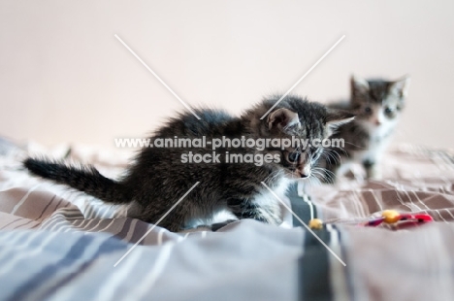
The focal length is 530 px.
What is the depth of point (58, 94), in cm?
76.4
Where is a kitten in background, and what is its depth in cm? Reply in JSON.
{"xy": [367, 125], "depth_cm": 59.4}
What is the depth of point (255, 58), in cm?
76.4
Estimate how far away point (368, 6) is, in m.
0.738
